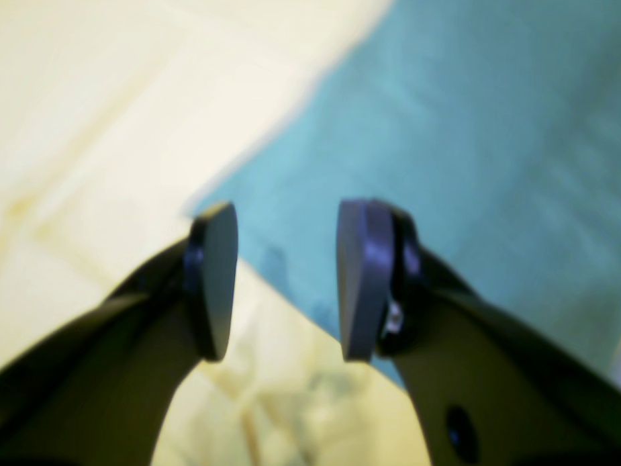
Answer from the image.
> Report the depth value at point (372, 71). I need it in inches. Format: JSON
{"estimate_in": 11.2}
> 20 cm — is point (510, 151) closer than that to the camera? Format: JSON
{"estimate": false}
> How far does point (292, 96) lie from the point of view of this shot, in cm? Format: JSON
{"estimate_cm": 27.7}
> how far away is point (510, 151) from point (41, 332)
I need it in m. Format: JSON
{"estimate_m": 0.350}
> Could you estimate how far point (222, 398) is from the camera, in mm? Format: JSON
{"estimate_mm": 226}
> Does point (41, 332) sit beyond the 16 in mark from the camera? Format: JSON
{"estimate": false}
